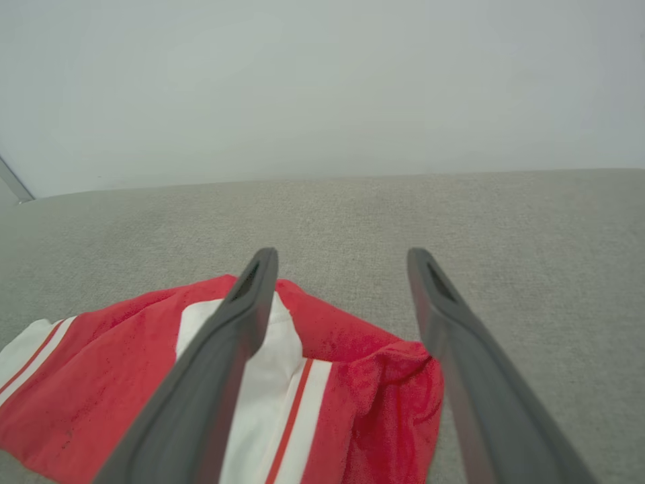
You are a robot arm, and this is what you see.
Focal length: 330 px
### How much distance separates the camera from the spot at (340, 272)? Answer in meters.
0.294m

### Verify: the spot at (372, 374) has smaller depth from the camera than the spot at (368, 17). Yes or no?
Yes

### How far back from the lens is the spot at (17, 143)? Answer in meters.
0.793m

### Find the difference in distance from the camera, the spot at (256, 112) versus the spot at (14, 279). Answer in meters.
0.234m

